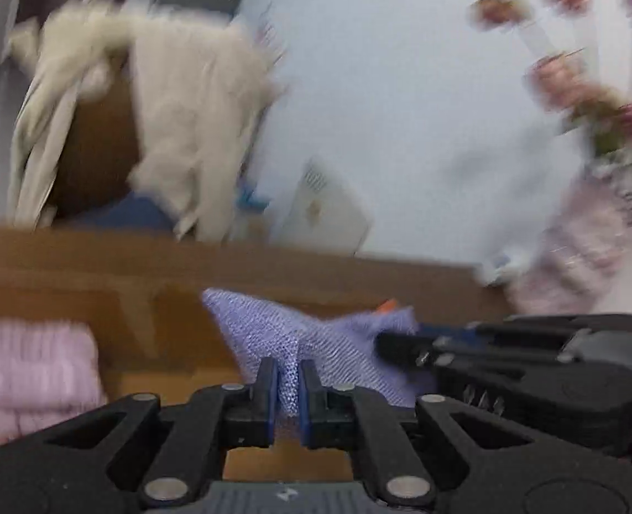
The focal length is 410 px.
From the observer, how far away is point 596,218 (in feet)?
1.484

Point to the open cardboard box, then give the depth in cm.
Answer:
[31, 285], 19.2 cm

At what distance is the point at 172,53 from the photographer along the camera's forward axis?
2.387ft

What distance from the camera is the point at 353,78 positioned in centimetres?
118.9

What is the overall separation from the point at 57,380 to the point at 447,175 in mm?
836

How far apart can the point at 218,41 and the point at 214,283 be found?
2.026 ft

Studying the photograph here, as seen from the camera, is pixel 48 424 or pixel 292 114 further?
pixel 292 114

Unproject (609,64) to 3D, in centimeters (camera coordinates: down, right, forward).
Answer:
(-32.7, 50.3, 51.4)

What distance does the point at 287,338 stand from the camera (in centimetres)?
16.7

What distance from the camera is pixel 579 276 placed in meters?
0.481

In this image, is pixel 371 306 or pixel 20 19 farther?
pixel 20 19

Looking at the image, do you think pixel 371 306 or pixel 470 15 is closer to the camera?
pixel 371 306

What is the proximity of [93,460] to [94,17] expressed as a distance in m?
0.867

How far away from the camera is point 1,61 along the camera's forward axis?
2818 mm

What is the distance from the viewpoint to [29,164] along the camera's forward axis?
67.0 centimetres

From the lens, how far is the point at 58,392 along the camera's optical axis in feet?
0.588

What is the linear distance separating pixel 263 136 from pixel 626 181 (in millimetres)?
1517

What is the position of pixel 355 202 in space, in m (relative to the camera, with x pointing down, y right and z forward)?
(-0.150, 0.109, 1.138)
